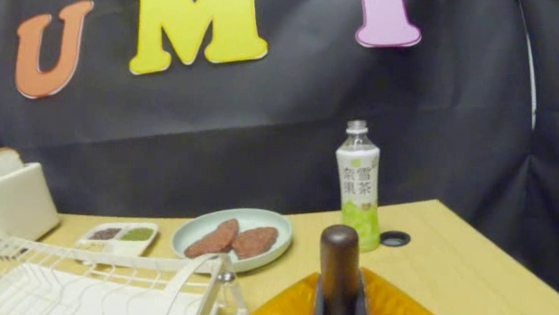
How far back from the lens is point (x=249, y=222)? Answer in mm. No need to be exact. Estimated at 603 mm.
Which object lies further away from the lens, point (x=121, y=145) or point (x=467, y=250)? The more distant is point (x=121, y=145).
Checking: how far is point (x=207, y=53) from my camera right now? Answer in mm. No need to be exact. It's 683 mm away.
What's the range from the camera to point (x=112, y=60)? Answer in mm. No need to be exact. Around 684 mm.
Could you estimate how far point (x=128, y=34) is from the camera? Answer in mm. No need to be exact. I'd say 672 mm.
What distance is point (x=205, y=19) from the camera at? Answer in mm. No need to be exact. 668 mm from the camera.
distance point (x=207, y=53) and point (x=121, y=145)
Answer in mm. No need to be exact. Roughly 341 mm.
